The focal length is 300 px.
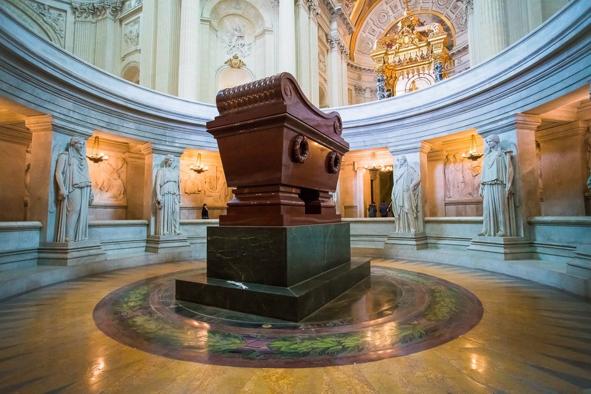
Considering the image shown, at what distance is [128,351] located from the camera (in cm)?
203

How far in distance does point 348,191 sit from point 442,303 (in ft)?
24.6

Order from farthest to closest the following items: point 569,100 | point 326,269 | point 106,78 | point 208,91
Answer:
point 208,91 > point 106,78 > point 569,100 > point 326,269

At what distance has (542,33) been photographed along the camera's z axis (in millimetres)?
5266

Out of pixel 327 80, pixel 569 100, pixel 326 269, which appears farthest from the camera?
pixel 327 80

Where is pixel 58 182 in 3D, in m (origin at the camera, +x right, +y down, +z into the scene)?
(-4.27, -0.26, 5.36)

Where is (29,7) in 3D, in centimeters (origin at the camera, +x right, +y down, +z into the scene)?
(-1228, -878, 1378)

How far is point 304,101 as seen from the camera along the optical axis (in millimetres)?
3119

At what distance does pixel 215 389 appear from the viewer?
5.11 ft

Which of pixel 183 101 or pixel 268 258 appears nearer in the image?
pixel 268 258

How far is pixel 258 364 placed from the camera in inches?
71.1

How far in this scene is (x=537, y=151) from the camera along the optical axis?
7148 millimetres

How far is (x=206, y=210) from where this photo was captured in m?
9.29

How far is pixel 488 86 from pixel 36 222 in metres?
8.91

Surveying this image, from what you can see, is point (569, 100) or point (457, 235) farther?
point (457, 235)

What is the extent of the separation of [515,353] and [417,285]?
6.05 ft

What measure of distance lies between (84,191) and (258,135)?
466 centimetres

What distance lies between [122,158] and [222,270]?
24.3 ft

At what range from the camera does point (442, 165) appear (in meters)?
8.90

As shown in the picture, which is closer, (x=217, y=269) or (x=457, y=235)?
(x=217, y=269)

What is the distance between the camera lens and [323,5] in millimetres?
16766

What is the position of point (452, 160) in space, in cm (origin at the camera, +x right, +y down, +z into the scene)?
(465, -108, 880)

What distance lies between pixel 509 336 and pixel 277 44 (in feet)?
46.4
